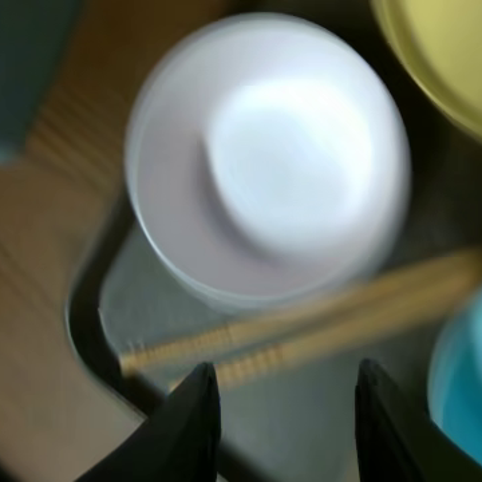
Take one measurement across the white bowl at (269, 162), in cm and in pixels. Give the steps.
Actual size ≈ 12.5 cm
Edge pixels: (132, 203), (398, 115)
Size in pixels = √((398 - 132)² + (203 - 115)²) = 280 px
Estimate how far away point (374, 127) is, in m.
0.19
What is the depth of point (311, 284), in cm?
18.9
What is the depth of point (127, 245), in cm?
25.1
